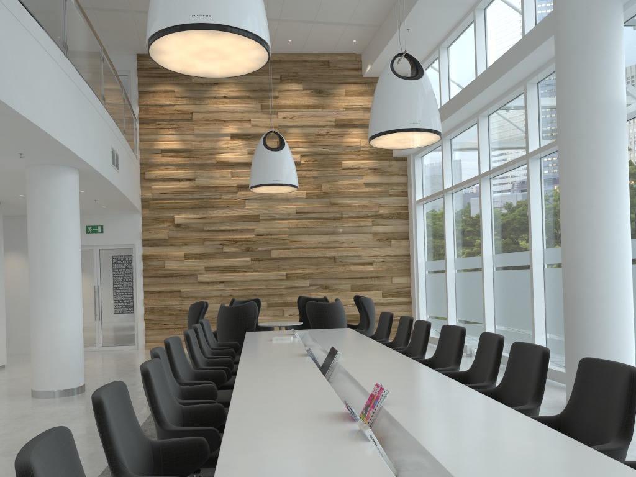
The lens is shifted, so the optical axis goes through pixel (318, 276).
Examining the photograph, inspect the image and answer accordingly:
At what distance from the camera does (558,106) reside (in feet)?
19.2

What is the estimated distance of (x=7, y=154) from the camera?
22.0ft

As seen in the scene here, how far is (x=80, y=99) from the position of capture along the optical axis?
7.07 meters

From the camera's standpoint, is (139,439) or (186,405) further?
(186,405)

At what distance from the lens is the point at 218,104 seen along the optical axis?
12.6 m

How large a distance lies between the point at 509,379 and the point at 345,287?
8.98 meters

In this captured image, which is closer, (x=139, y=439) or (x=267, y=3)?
(x=139, y=439)

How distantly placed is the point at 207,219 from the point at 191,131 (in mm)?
2044

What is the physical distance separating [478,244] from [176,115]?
730 centimetres

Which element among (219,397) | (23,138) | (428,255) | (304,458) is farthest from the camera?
(428,255)

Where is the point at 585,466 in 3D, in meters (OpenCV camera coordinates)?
(0.98, 0.69, 2.02)

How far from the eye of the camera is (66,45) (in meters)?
6.68

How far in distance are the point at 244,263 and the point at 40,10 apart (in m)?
7.31

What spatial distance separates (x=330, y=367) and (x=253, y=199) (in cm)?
843

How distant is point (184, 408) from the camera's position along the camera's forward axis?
3.69m

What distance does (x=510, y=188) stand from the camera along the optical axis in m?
8.85

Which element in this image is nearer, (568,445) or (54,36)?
(568,445)

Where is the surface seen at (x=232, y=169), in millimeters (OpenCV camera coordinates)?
(-1959, -2464, 12637)

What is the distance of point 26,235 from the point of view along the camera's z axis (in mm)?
12297

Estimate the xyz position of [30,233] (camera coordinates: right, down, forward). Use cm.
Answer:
(-382, -58, 733)

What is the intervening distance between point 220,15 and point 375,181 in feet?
31.2

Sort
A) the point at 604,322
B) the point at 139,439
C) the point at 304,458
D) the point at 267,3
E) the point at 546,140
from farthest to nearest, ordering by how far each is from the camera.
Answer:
1. the point at 267,3
2. the point at 546,140
3. the point at 604,322
4. the point at 139,439
5. the point at 304,458

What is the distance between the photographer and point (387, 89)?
20.8 feet
